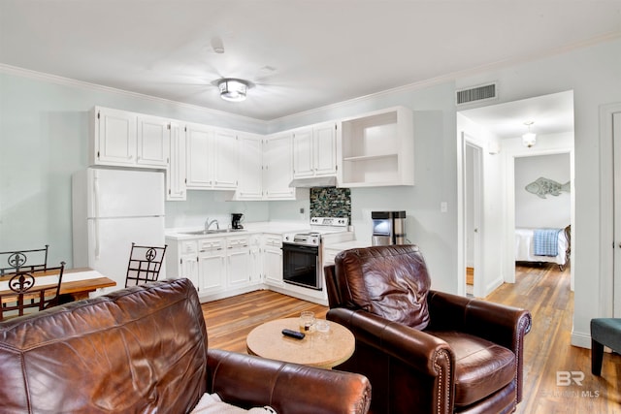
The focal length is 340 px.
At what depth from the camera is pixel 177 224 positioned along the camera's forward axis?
15.6ft

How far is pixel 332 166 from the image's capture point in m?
4.50

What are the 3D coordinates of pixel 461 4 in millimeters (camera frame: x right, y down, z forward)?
(1079, -1450, 2406)

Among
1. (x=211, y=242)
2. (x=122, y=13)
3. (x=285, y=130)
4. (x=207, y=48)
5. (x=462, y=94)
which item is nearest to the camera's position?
(x=122, y=13)

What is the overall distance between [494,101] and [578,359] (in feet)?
8.19

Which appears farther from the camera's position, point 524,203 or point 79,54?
point 524,203

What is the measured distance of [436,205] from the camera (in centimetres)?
388

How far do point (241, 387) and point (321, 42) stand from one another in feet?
8.92

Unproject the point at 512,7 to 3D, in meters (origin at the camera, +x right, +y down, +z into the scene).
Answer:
(1.46, -1.45, 2.43)

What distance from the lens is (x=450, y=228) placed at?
3760 millimetres

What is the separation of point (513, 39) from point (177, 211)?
4351 mm

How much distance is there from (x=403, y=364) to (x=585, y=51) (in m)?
3.21

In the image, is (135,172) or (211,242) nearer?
(135,172)

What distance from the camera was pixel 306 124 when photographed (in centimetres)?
527

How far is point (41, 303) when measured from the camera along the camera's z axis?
6.99 ft

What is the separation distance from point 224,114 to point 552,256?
6.43m

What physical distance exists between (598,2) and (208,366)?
3395 millimetres

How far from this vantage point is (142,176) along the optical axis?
12.5ft

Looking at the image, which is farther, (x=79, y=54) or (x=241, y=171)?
(x=241, y=171)

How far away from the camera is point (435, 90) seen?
3895 mm

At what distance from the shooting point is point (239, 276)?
4.74m

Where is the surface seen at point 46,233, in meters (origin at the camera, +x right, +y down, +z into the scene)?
(-2.87, 0.28, 3.65)

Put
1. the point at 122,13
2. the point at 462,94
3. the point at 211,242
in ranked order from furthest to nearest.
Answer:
1. the point at 211,242
2. the point at 462,94
3. the point at 122,13
